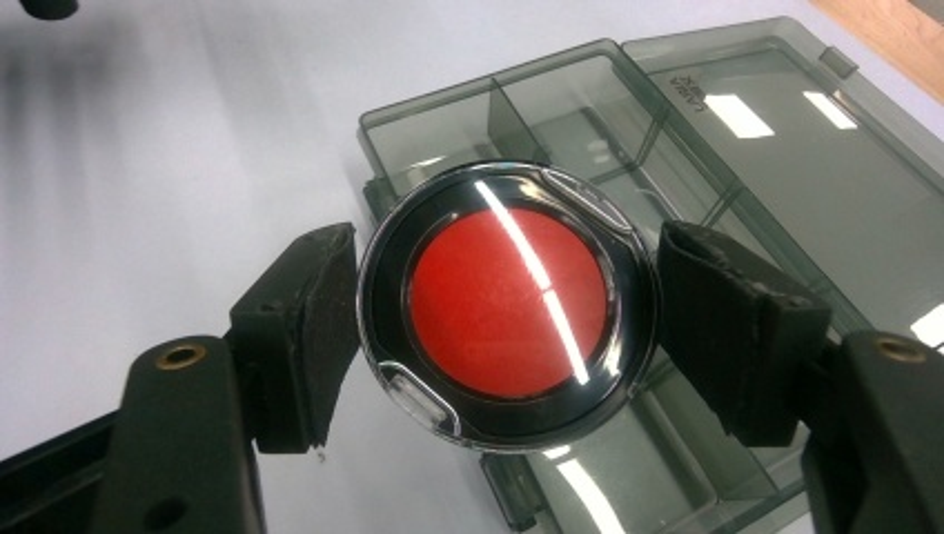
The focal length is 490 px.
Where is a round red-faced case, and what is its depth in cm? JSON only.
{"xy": [506, 303], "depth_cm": 8.6}
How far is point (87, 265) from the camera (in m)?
0.218
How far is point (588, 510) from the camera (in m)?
0.171
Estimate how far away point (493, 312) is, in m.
0.086
